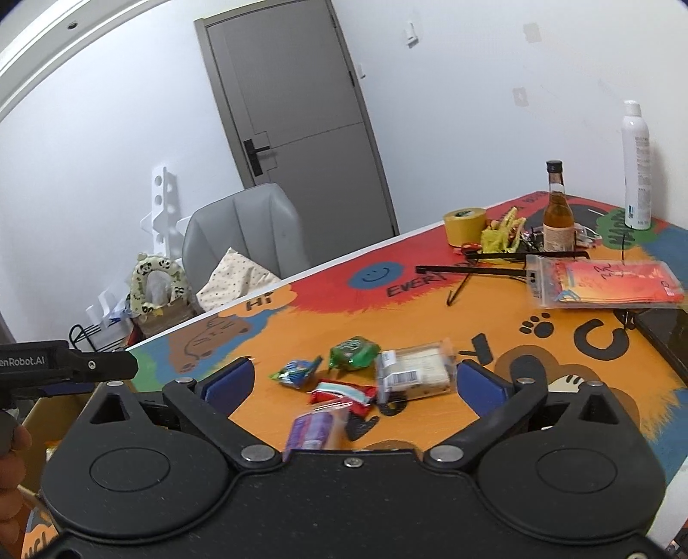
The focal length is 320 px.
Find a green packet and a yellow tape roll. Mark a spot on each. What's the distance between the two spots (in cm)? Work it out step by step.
Green packet: at (357, 352), depth ≈ 32.4 cm
Yellow tape roll: at (464, 225), depth ≈ 52.4 cm
Gap across the image ≈ 25.2 cm
Depth gap = 52.4 − 32.4 = 20.0 cm
Distance = √(gap across the image² + depth gap²) = √(25.2² + 20.0²) = 32.2 cm
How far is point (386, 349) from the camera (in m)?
0.365
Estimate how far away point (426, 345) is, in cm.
31.0
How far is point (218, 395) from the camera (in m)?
0.095
